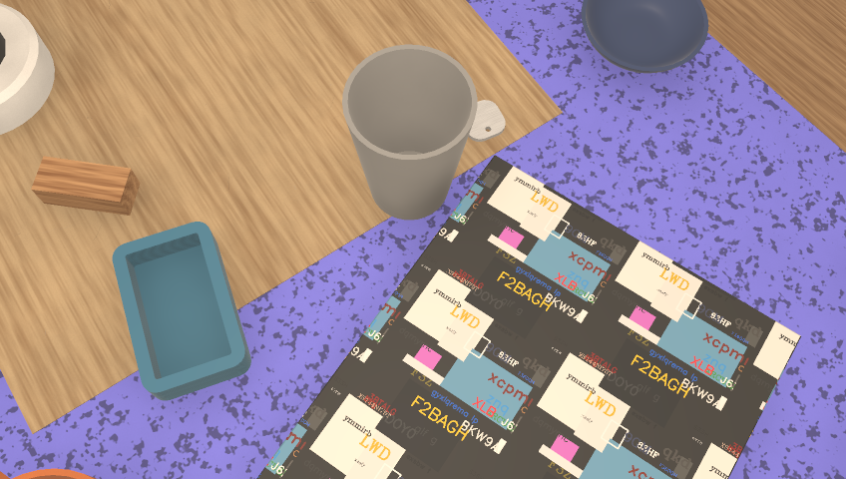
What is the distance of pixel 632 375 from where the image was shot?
438 millimetres

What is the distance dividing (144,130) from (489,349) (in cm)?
28.1

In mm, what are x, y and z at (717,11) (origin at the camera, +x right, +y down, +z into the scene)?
(594, -460, 1675)

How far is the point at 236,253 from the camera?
520 mm

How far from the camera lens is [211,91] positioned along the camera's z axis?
567mm

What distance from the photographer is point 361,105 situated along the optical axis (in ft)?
1.57

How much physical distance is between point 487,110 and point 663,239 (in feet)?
0.47

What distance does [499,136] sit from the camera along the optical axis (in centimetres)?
55.7

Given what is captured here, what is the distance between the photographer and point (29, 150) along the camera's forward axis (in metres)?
0.55

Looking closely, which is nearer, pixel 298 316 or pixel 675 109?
pixel 298 316

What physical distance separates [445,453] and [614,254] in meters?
0.14

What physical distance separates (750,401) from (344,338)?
230 mm

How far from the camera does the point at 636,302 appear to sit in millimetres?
454

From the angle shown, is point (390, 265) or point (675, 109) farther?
point (675, 109)

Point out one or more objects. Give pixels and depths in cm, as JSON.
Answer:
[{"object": "tray", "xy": [181, 311], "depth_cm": 50.1}, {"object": "cup", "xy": [409, 121], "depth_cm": 51.9}]

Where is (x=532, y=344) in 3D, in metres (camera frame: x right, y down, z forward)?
(0.058, 0.056, 0.443)

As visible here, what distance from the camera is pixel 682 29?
583mm

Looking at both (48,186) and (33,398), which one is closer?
(33,398)
